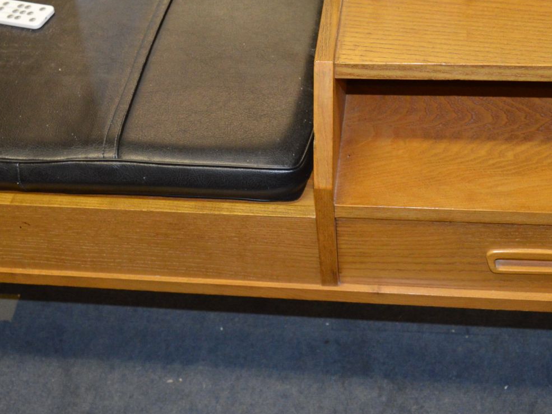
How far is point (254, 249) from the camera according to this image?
105 cm

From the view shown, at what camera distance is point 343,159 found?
1039 millimetres

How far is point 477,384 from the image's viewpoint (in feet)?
4.50

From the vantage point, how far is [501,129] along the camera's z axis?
1.07m

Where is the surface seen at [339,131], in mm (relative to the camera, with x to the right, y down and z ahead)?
(84, -100, 1059)

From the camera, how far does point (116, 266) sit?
113cm

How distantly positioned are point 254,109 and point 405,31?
24 cm

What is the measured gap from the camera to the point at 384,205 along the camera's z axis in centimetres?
96

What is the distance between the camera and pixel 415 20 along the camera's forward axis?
919 millimetres

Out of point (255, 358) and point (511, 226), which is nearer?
point (511, 226)

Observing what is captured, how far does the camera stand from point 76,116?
3.49 feet

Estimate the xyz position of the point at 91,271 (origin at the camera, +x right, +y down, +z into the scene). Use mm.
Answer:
(-259, 90, 1142)

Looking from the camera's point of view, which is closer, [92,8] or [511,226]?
[511,226]

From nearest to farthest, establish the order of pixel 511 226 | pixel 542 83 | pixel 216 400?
pixel 511 226 < pixel 542 83 < pixel 216 400

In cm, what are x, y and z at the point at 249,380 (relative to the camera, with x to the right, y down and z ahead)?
(-5, 30, 141)

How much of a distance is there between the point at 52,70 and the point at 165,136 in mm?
231

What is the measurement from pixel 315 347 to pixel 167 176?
22.2 inches

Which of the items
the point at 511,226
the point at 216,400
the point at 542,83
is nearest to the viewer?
the point at 511,226

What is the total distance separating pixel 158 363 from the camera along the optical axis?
4.75ft

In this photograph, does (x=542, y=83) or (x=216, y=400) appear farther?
(x=216, y=400)

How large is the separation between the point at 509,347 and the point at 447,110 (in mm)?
520

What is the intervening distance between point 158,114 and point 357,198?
28cm

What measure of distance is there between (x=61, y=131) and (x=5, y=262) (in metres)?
0.24
